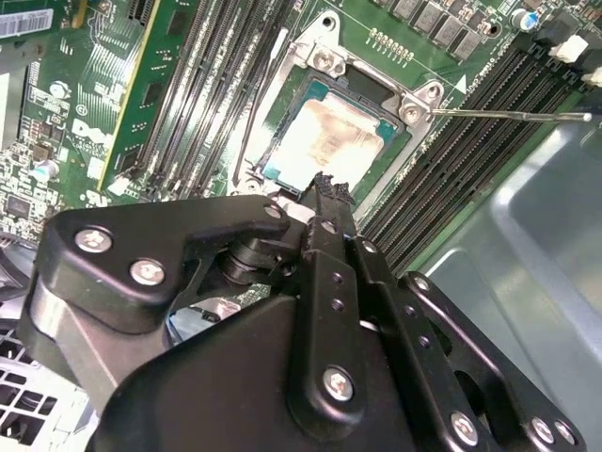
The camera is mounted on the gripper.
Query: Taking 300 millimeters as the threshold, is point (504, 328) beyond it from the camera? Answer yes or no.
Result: No
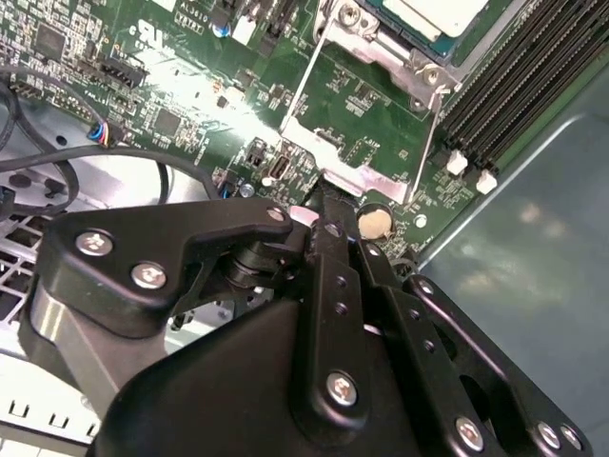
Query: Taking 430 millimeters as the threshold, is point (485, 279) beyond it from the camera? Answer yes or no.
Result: No
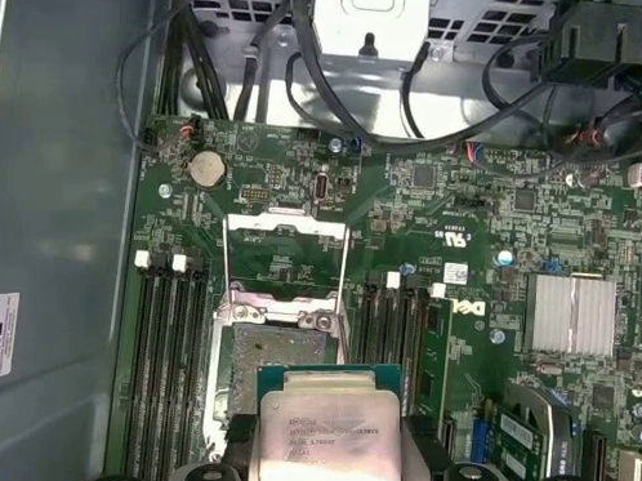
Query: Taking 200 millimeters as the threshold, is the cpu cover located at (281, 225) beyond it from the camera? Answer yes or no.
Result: Yes
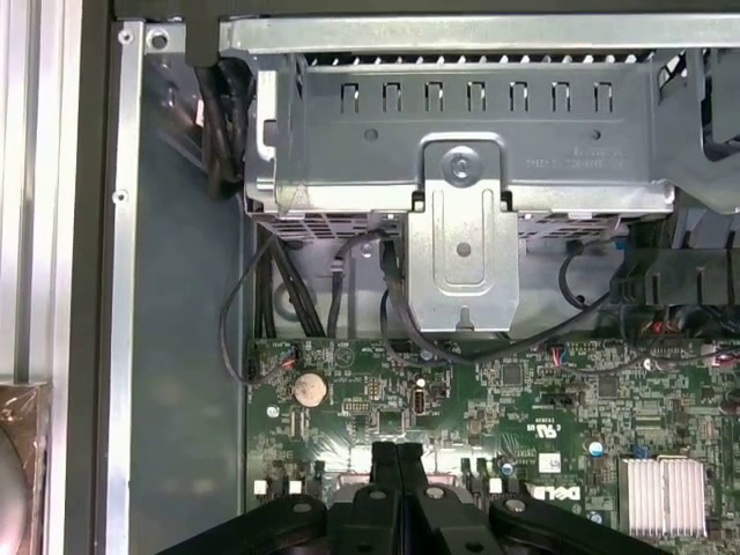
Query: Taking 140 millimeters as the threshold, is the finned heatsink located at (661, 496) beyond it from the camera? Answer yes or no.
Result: Yes
